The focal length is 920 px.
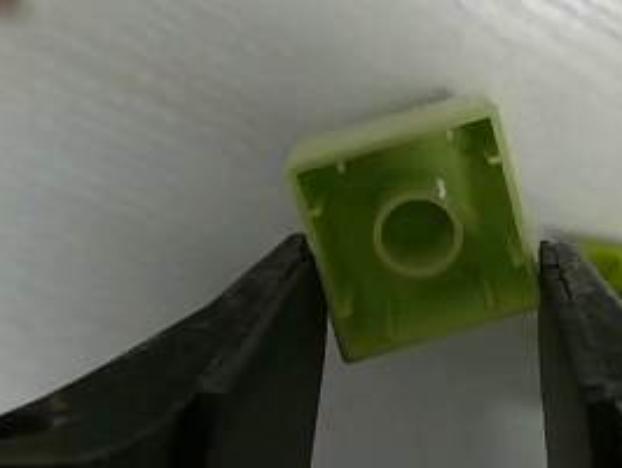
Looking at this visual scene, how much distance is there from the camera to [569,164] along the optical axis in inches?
6.47

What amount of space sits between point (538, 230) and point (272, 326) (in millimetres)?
76

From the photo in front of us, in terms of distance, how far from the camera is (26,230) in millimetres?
174

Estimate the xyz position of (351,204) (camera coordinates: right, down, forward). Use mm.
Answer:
(6, -5, 141)

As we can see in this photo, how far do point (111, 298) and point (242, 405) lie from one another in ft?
0.28

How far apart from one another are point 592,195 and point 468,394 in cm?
4.6

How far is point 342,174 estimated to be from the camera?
0.14 m

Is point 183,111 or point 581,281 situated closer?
point 581,281

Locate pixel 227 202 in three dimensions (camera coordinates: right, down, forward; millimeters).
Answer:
(-14, -6, 170)

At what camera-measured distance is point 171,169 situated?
0.17 m

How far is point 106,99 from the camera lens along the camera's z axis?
0.17 meters

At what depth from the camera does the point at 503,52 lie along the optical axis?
0.522 feet

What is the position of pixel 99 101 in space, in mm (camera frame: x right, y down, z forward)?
(-36, -23, 166)

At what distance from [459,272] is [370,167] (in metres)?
0.02

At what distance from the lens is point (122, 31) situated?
16.3 cm

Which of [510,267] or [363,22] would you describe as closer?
[510,267]

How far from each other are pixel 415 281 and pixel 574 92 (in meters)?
0.05

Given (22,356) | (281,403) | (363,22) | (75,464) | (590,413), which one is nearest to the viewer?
(75,464)

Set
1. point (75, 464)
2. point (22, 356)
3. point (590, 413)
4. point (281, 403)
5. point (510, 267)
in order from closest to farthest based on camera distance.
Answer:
1. point (75, 464)
2. point (590, 413)
3. point (281, 403)
4. point (510, 267)
5. point (22, 356)

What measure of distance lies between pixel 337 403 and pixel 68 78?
7.7cm

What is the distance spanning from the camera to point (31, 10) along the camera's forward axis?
0.16 meters

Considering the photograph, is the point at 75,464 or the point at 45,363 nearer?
the point at 75,464

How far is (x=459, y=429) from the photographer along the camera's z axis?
7.11 inches
